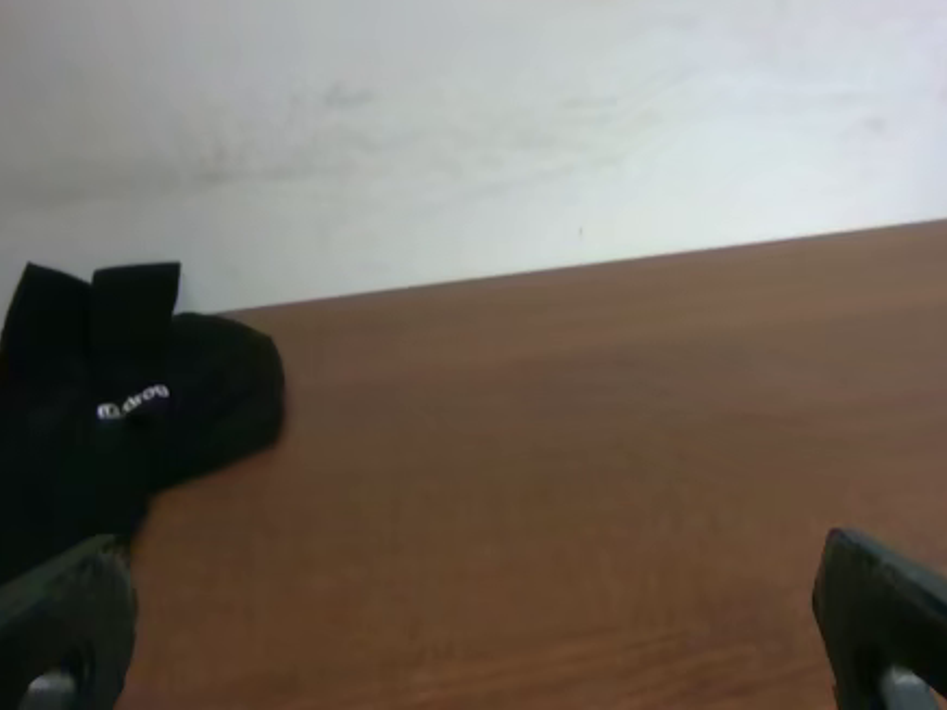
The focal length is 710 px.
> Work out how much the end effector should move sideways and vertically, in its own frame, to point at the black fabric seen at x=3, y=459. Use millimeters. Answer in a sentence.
It's 294 mm to the left and 194 mm down in the gripper's frame.
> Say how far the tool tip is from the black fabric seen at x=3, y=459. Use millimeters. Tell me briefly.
448 mm, roughly.
